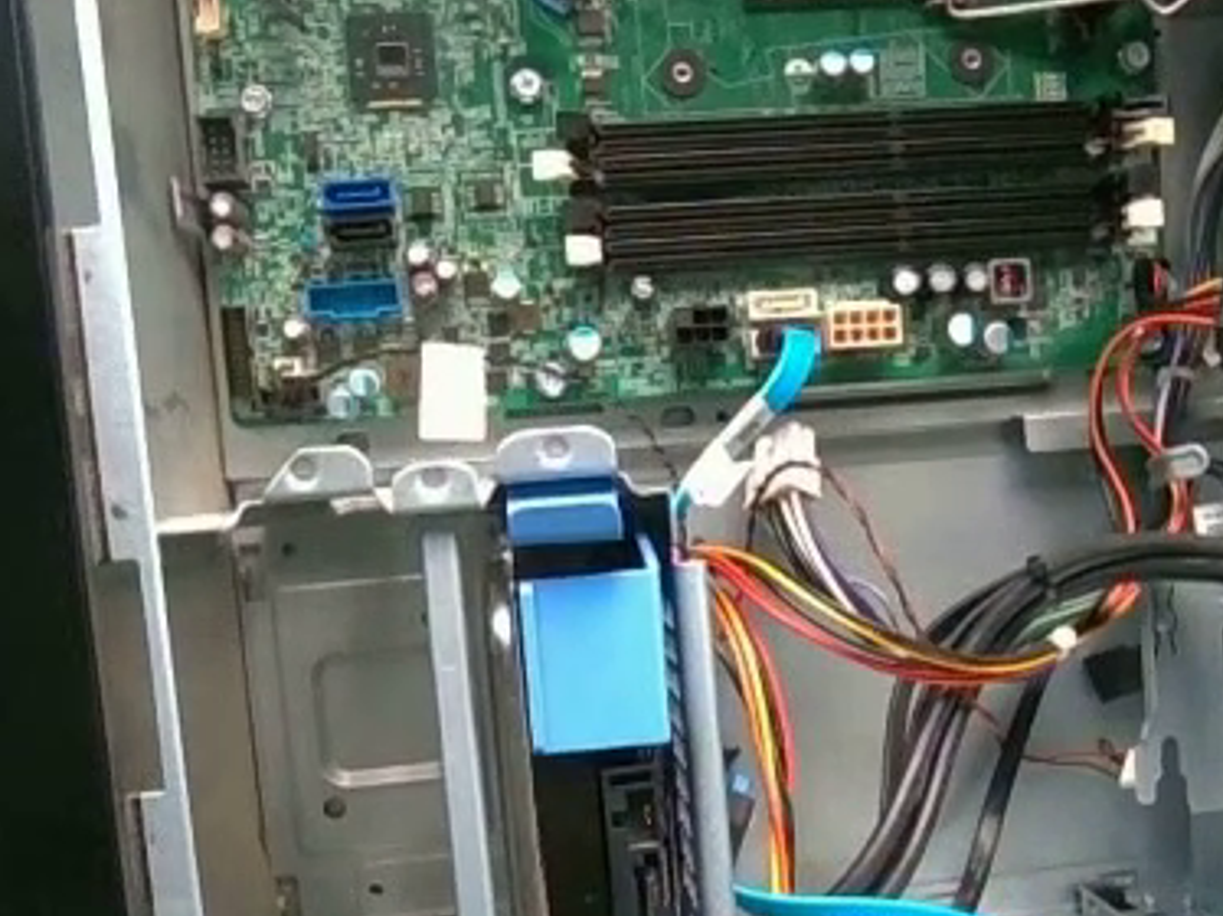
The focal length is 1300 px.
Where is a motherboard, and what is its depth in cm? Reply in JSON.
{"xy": [586, 93], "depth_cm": 32.6}
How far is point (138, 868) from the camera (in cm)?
17.8
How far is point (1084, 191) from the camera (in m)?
0.34
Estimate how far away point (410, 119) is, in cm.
32.3
